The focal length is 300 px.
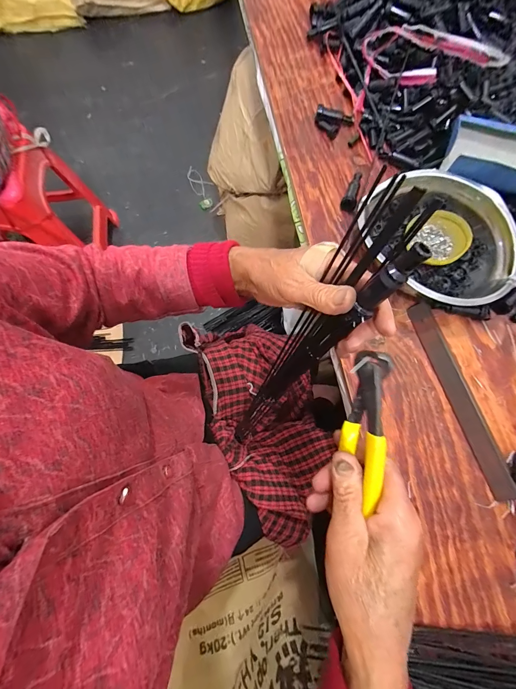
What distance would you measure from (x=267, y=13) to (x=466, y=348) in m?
0.759

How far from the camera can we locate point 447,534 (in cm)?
36.9

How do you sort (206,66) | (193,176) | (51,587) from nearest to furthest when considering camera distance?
1. (51,587)
2. (193,176)
3. (206,66)

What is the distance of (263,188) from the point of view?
2.870 feet

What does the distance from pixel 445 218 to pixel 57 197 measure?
4.676 ft

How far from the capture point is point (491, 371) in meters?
0.423

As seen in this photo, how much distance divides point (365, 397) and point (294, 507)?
1.230 feet

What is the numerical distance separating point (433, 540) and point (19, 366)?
1.521ft

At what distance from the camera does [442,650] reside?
13.16 inches

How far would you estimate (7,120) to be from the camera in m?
0.896

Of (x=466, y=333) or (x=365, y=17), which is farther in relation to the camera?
(x=365, y=17)

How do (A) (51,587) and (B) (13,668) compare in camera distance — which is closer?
(B) (13,668)

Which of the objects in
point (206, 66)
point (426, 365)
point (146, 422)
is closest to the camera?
point (146, 422)

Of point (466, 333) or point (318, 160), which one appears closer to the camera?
point (466, 333)

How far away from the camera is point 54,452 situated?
173 millimetres

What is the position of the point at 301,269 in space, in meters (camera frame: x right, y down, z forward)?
(0.037, -0.064, 0.258)

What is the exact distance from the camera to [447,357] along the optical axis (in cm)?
42.2

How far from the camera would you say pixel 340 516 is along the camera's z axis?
8.35 inches

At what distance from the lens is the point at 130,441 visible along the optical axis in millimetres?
245

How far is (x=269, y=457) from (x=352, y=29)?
32.14 inches

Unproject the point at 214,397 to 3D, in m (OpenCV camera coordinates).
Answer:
(-0.080, 0.097, 0.548)

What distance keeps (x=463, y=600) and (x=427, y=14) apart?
2.944 ft

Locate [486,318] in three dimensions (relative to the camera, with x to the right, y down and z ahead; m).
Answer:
(0.329, -0.038, 0.433)
